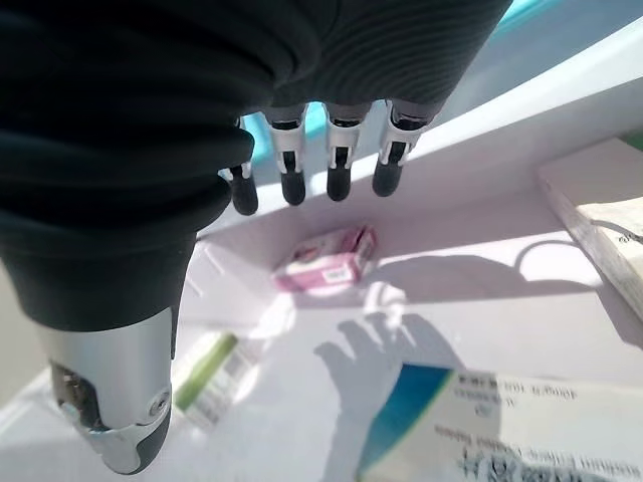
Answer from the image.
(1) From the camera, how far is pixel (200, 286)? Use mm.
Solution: 279 mm
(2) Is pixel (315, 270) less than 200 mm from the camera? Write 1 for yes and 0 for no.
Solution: 0
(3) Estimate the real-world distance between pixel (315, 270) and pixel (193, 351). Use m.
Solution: 0.125 m
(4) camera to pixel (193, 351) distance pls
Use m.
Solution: 0.261 m
